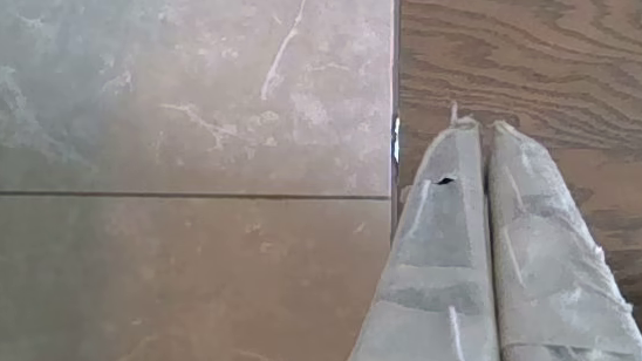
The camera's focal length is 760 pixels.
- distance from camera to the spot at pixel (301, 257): 577 mm
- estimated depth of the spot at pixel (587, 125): 563 mm
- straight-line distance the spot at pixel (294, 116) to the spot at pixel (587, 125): 224 mm
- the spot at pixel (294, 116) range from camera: 583 mm
